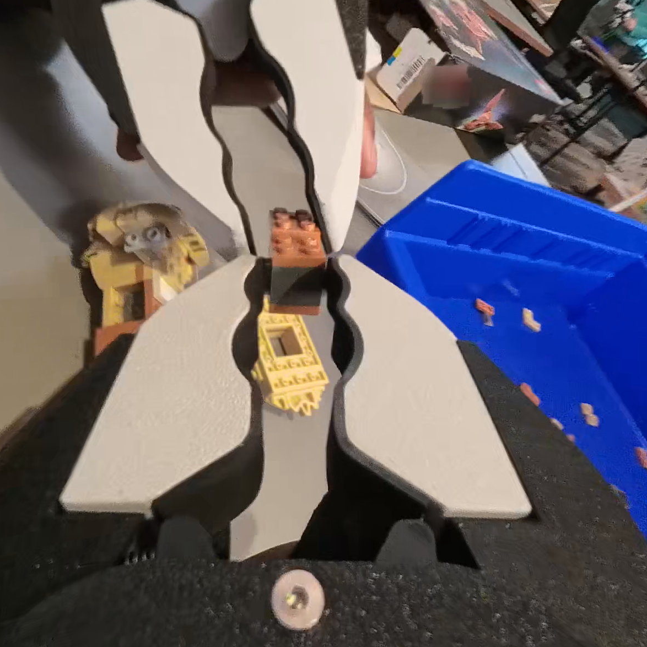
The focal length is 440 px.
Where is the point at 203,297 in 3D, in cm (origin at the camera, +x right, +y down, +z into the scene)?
(-2.9, -0.7, 10.5)

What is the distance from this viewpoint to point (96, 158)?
0.709 ft

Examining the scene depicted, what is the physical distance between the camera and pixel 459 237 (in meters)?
0.264

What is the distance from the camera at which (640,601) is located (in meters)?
0.060

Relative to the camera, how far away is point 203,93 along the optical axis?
0.438ft

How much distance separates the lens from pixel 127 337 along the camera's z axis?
9.1 cm

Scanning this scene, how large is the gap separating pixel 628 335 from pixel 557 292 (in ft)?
0.224

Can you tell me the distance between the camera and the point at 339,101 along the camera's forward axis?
13.6 cm

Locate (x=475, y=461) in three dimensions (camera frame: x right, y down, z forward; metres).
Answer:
(0.024, 0.021, 0.074)

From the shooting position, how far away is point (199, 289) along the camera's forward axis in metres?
0.107

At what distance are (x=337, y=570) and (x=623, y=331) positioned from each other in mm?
431

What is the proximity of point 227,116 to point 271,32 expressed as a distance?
0.183 m

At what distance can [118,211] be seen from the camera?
0.536 feet

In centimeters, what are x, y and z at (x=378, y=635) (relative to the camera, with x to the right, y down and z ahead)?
(0.6, 3.3, 5.0)

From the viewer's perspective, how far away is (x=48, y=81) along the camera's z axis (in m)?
0.221
